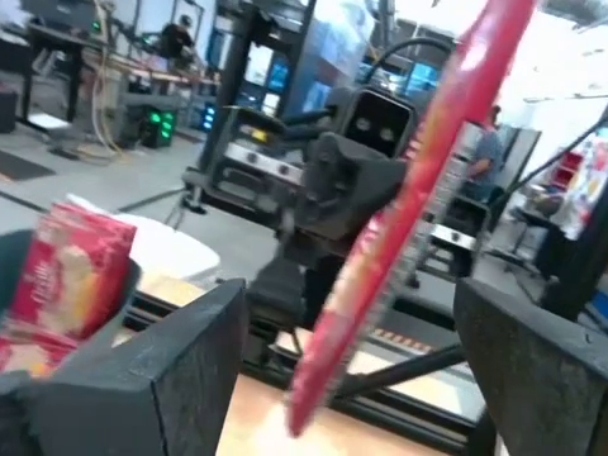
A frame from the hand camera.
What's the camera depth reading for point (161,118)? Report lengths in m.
4.96 meters from the camera.
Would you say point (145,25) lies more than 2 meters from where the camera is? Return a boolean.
True
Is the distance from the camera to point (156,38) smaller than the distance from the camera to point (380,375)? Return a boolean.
False
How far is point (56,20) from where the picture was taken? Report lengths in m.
3.96 meters or so.
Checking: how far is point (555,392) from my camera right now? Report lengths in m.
Its depth is about 0.07 meters.
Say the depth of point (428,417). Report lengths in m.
Around 0.62 meters.
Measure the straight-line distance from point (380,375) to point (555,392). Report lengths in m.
Straight line: 0.54 meters.
